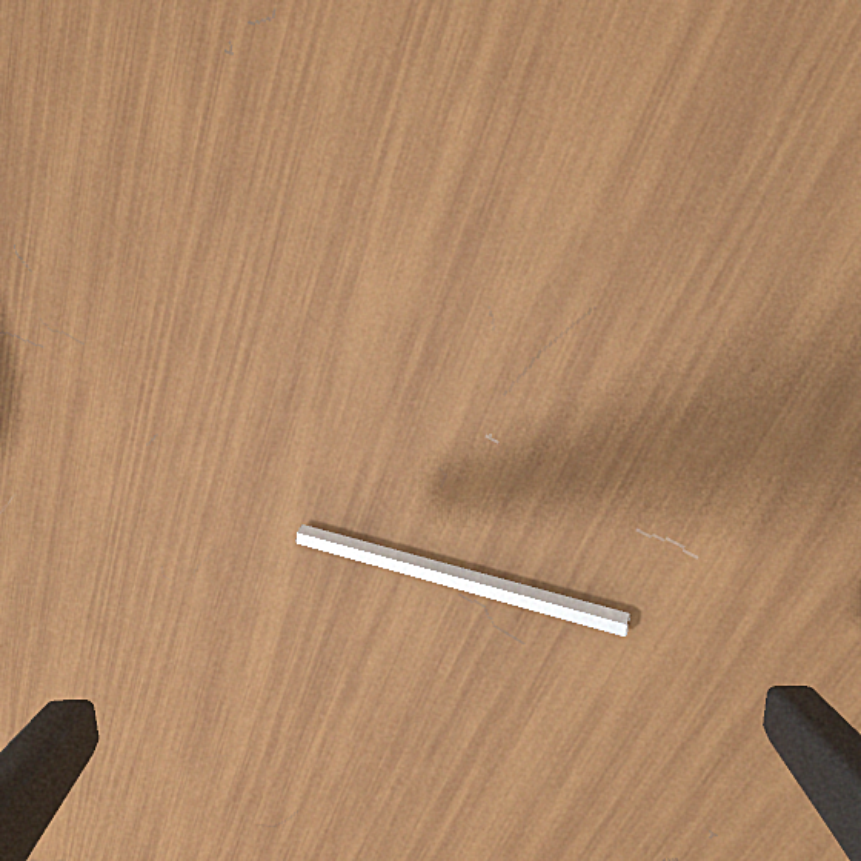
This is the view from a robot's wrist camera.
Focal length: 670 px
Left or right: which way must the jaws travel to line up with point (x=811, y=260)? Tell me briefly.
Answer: The lateral correction needed for point (x=811, y=260) is to the right.
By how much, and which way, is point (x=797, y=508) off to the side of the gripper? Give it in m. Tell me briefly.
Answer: Relative to the jaws, the side-to-side position of point (x=797, y=508) is 0.070 metres right.
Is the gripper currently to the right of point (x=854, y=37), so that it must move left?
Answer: No
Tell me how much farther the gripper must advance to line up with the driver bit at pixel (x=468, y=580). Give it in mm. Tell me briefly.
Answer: The axial distance from the jaws to the driver bit at pixel (x=468, y=580) is 48 millimetres.
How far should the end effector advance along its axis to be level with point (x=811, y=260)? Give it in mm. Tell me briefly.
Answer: Depth-wise, along the approach, point (x=811, y=260) lies in front of the fingers by 27 millimetres.
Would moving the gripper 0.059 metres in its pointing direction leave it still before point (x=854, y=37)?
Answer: No
